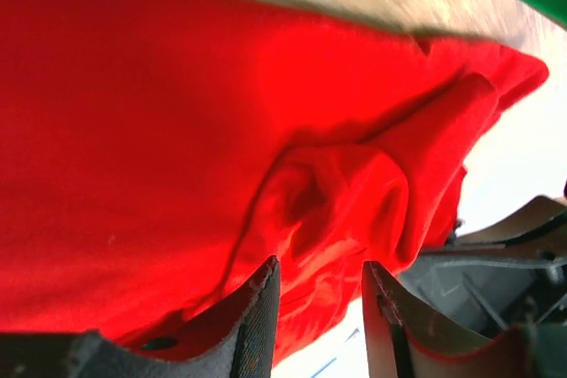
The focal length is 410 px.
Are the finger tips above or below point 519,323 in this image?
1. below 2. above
2. above
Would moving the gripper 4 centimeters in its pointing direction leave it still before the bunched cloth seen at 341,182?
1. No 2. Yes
1. No
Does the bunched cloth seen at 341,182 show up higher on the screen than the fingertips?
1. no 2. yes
2. yes
